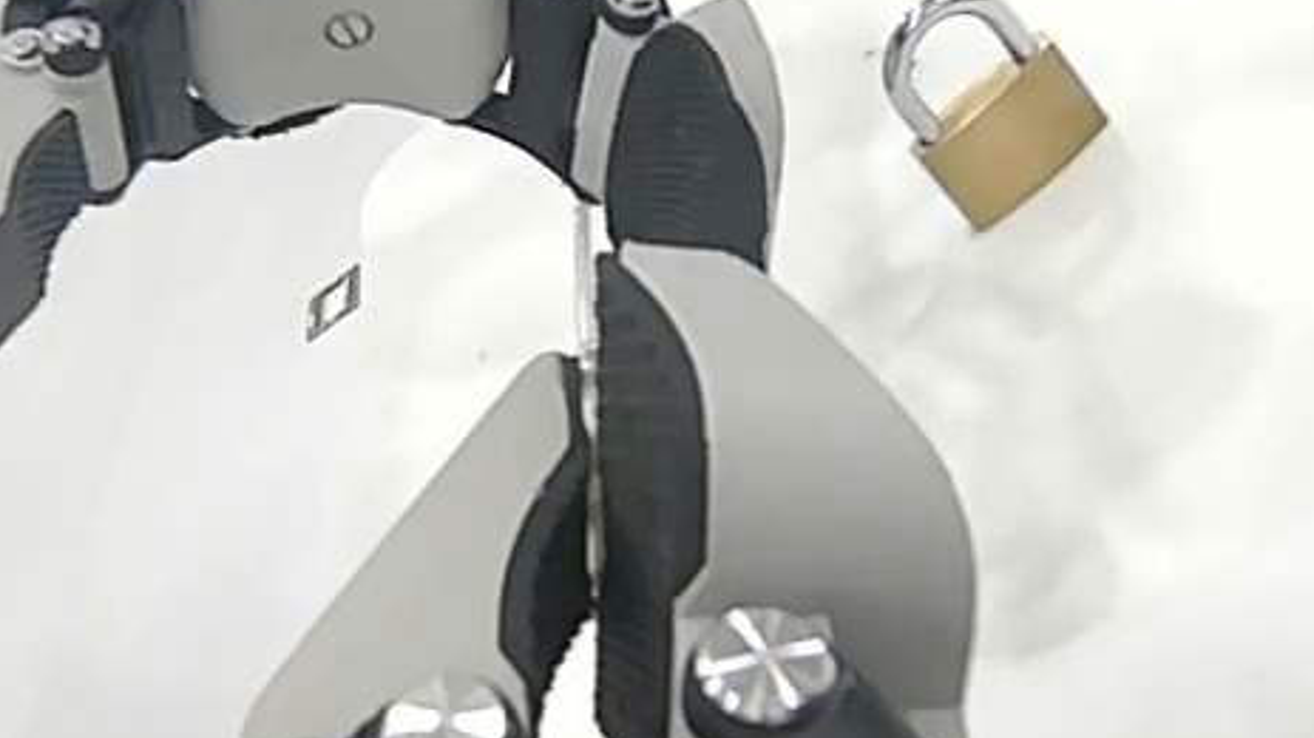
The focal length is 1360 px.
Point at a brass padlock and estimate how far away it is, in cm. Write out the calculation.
Pixel: (1028, 117)
Endpoints: (918, 146), (1049, 41)
Apparent size = √((1049 − 918)² + (146 − 41)²) = 168 px
Physical size ≈ 4.2 cm
Distance = focal length × physical size ÷ apparent size = 1360 × 4.2 ÷ 168 = 34.0 cm
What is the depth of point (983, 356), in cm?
34.0
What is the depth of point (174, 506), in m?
2.56
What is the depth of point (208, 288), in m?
3.10
